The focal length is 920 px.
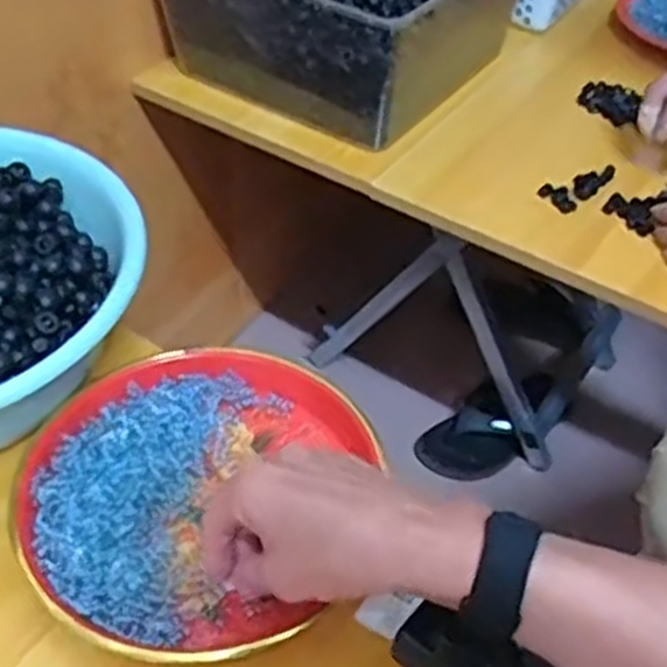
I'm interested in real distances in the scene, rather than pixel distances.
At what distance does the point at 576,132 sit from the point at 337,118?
228 mm

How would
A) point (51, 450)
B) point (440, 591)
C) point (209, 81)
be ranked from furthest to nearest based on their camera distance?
1. point (209, 81)
2. point (51, 450)
3. point (440, 591)

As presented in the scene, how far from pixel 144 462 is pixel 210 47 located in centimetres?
47.9

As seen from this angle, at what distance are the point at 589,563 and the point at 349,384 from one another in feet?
2.872

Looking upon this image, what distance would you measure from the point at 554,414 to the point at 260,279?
1.394ft

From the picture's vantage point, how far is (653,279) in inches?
28.42

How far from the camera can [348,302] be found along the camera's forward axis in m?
1.185

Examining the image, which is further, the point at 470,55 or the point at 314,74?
the point at 470,55

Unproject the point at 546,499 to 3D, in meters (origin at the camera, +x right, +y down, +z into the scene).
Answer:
(0.282, 0.220, 1.210)

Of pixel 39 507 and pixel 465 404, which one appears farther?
pixel 465 404

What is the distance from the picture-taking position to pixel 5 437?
1.956 ft

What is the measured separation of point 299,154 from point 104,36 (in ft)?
0.690

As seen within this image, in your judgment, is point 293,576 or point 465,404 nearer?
point 293,576

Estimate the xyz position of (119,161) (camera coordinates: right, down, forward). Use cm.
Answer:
(-21.8, -17.5, 93.3)

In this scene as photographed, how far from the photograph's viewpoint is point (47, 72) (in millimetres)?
802

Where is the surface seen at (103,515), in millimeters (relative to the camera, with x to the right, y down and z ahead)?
(-132, 104, 526)

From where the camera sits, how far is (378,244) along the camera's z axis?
41.68 inches

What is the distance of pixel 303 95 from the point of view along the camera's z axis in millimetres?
850

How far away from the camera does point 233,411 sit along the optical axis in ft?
2.013

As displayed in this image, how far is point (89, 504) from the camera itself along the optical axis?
1.744 feet

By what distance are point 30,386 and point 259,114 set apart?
0.398 meters

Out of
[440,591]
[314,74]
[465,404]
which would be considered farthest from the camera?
[465,404]

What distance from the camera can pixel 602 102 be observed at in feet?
2.910
